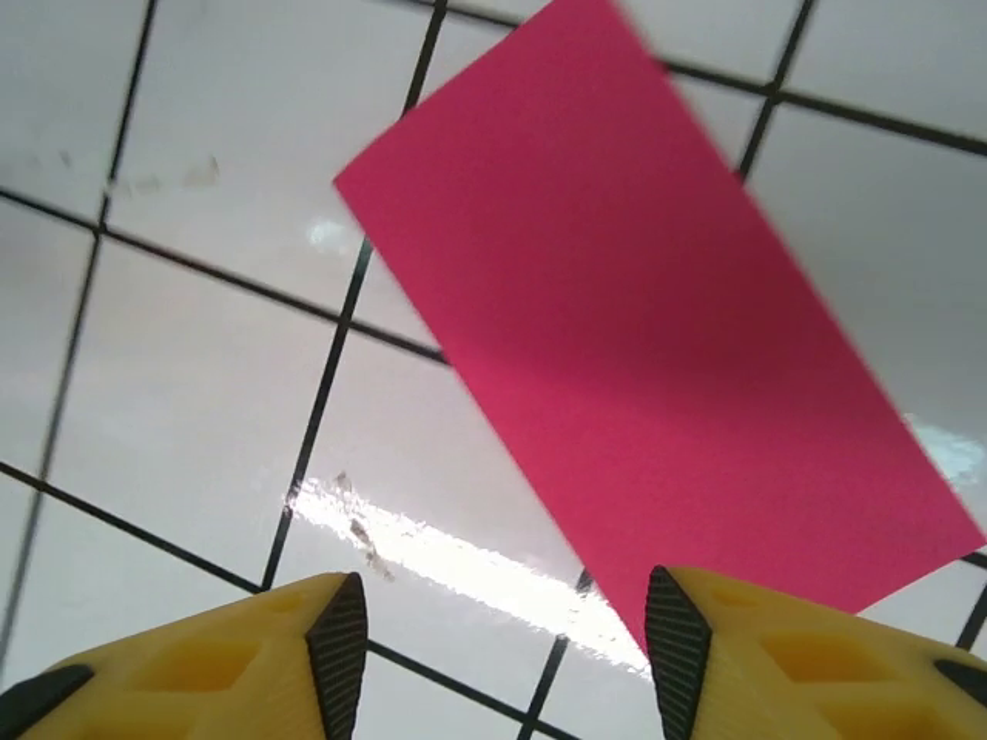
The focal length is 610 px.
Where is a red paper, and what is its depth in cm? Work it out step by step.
Location: (633, 327)
Endpoints: (511, 449), (789, 258)
Apparent span = sqrt((789 - 511)^2 + (449 - 258)^2) = 337 px
Real span: about 9.6 cm
Depth = focal length * real span / apparent span = 610 * 9.6 / 337 = 17.4 cm
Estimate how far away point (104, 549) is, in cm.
22.6
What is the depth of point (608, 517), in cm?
18.3
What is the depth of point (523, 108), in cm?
17.8
